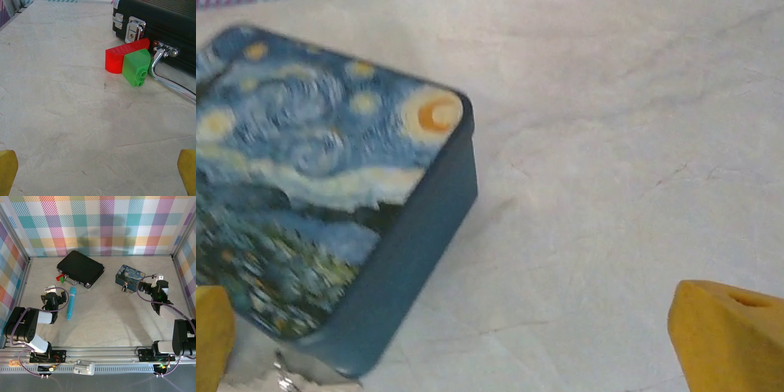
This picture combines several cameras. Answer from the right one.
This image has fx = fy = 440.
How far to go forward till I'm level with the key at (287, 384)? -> About 6.8 cm.
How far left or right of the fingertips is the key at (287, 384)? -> Left: 7.6 cm.
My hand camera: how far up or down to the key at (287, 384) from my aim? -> Down: 12.3 cm.
